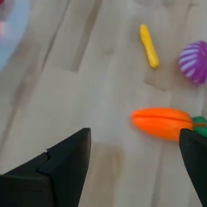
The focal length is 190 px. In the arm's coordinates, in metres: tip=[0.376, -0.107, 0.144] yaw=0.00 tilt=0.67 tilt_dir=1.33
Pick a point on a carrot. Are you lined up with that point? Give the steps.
Carrot: at (164, 123)
Going straight down, the gripper lands at: (107, 150)
Offset right in the picture ≈ 0.059 m
Offset up in the picture ≈ 0.029 m
Picture right, in the arm's axes = (cos(yaw), sin(yaw)) = (cos(0.00), sin(0.00)) = (1.000, 0.000)
Picture up, in the arm's axes = (-sin(yaw), cos(yaw)) = (0.000, 1.000)
Move = offset right × picture right + offset up × picture up = 0.059 × (1.000, 0.000) + 0.029 × (0.000, 1.000) = (0.059, 0.029) m
Target = tip + move = (0.376, -0.107) + (0.059, 0.029) = (0.435, -0.078) m
Length of the move = √(0.059² + 0.029²) = 0.066 m
Lined up (within 0.02 m)? 0.066 ≥ 0.02, so no
